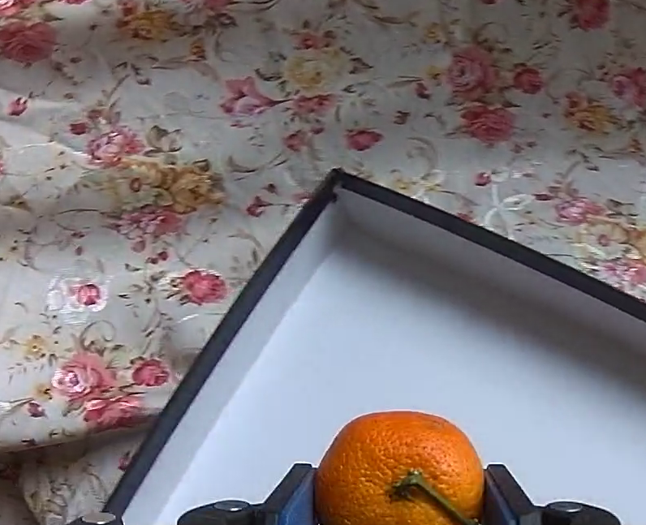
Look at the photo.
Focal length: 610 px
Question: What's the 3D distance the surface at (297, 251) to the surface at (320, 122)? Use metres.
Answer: It comes to 0.077m.

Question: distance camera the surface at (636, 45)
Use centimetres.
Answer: About 28.6cm.

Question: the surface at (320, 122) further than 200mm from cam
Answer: Yes

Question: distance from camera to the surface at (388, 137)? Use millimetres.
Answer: The depth is 313mm.

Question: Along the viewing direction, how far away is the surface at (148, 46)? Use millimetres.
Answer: The camera is 270mm from the surface at (148, 46).

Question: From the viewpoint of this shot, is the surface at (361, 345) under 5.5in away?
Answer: No

